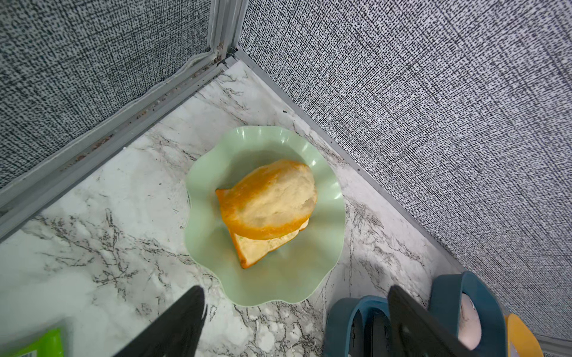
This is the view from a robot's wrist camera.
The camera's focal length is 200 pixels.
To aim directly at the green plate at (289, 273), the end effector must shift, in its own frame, down.
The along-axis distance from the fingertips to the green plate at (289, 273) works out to 0.13 m.
